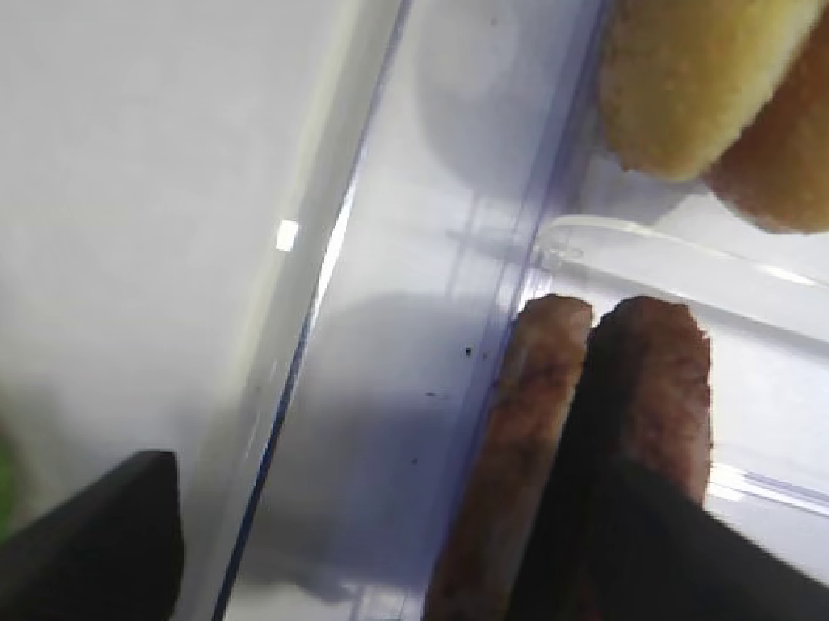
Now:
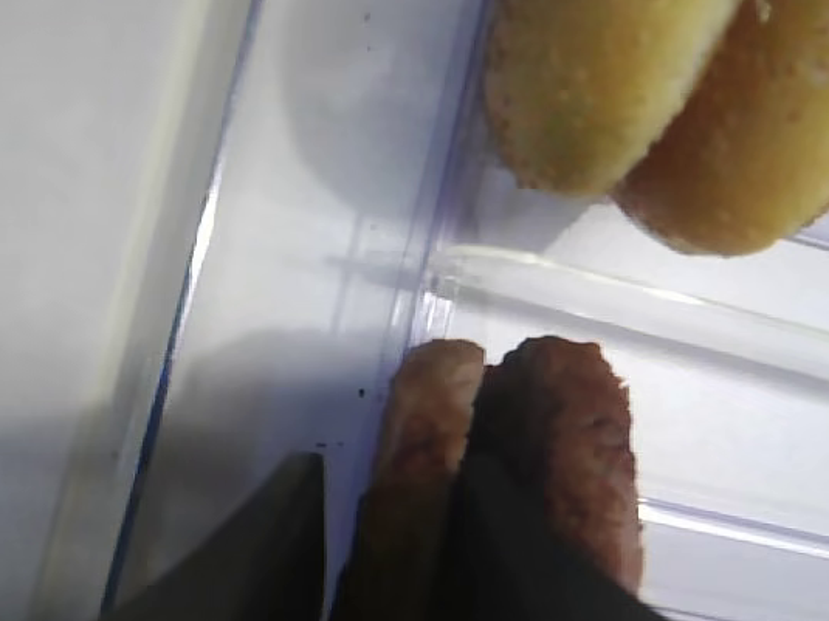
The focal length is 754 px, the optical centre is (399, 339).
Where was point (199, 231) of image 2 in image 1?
[345, 198]
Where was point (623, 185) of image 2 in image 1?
[718, 167]
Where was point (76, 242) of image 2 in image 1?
[240, 207]
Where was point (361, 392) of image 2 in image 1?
[468, 351]
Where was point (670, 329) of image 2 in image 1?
[757, 311]
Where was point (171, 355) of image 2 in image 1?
[310, 307]
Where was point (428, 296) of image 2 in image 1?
[533, 270]
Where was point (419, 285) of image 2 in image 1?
[528, 256]
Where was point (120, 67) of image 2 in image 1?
[284, 62]
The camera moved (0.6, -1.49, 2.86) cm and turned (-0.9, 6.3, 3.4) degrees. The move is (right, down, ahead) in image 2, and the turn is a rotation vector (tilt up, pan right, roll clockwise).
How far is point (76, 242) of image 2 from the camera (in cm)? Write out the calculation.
Same point in image 1: (240, 207)
Lens distortion: small
With the camera's turn undone = (240, 207) rotated by (0.9, -6.3, -3.4) degrees = (142, 203)
Shift in x = 142 − 76 = 66 px
Pixels from centre = 142 − 399 = -257 px
Depth = (focal length × move right − pixels from centre × move ahead) ÷ shift = (754 × 0.6 − (-257) × 2.86) ÷ 66 = (452.4 − (-735.02)) ÷ 66 = 1187.42 ÷ 66 = 18.0 cm
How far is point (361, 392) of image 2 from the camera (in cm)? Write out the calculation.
Same point in image 1: (468, 351)
Lens distortion: small
With the camera's turn undone = (468, 351) rotated by (0.9, -6.3, -3.4) degrees = (385, 337)
Shift in y = 337 − 392 = -55 px
Pixels from centre = 337 − 339 = -2 px
Depth = (focal length × move down − pixels from centre × move ahead) ÷ shift = (754 × (-1.49) − (-2) × 2.86) ÷ (-55) = (-1123.46 − (-5.72)) ÷ (-55) = -1117.74 ÷ (-55) = 20.3 cm
